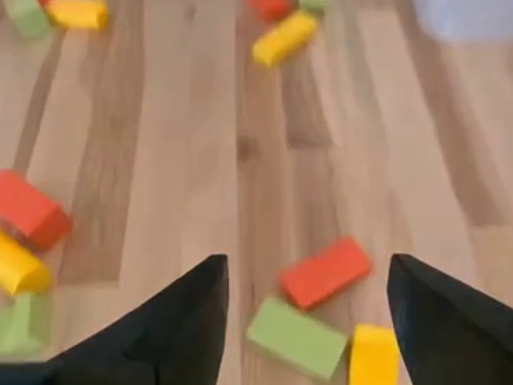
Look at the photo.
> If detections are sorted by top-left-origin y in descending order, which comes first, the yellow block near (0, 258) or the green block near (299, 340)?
The green block.
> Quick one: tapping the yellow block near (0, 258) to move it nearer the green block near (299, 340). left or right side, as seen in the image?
Left.
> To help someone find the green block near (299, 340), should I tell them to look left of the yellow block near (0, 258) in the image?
No.
